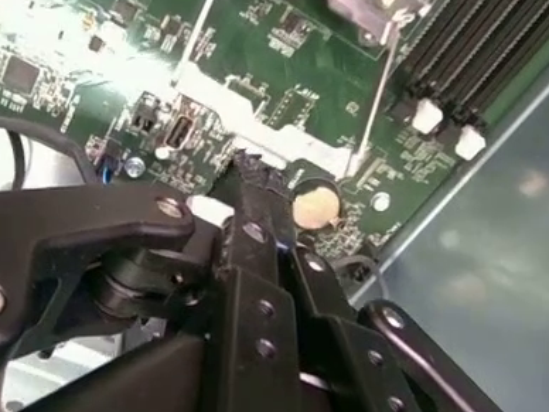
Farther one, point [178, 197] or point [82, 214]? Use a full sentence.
Comparing point [82, 214] and point [178, 197], the more distant object is point [178, 197].
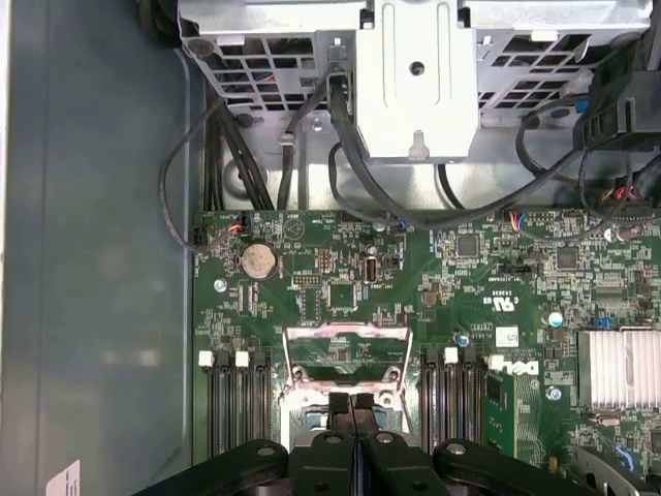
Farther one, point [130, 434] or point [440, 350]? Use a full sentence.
Comparing point [440, 350] and point [130, 434], the more distant object is point [440, 350].
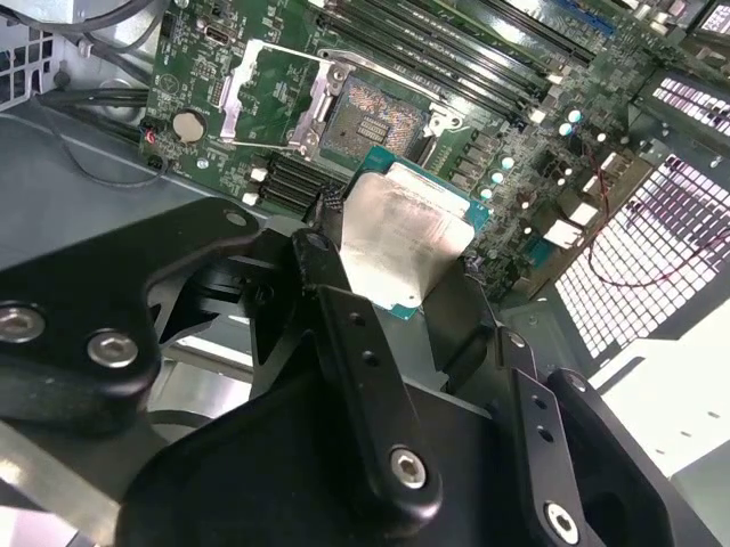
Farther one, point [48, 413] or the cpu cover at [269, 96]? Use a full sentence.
Comparing the cpu cover at [269, 96] and point [48, 413], the more distant object is the cpu cover at [269, 96].
